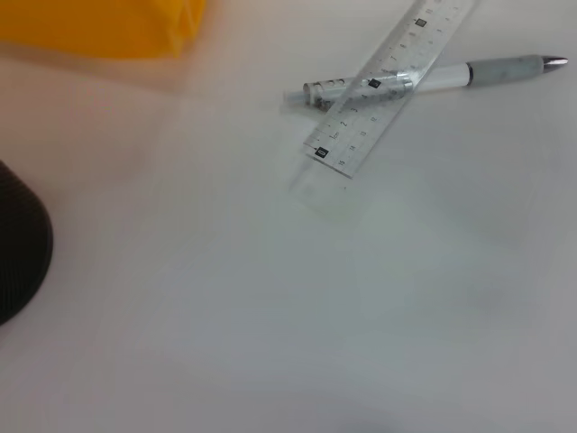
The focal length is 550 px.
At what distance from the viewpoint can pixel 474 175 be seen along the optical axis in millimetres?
271

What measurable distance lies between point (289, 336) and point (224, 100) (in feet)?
0.40

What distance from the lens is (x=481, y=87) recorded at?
0.29m

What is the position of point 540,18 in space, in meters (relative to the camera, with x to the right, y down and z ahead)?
(0.142, -0.111, 0.305)

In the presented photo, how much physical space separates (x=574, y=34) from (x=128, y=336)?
280 millimetres

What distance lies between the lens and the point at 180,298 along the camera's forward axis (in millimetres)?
246

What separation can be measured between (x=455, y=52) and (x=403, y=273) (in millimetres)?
127

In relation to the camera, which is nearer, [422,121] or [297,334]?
[297,334]

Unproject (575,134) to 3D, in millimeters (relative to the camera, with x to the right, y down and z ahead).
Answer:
(149, -43, 282)

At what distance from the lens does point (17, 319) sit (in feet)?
0.79

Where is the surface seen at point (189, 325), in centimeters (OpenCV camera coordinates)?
(-4.1, 4.7, 24.2)

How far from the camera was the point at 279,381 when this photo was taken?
0.23 m

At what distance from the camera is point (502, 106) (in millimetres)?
286

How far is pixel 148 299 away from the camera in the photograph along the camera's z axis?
9.65 inches

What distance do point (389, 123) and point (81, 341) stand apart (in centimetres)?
17.9

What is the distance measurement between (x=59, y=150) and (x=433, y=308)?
19.1 cm

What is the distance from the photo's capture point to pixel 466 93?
0.29 meters

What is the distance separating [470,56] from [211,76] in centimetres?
13.8

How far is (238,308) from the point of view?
245 millimetres
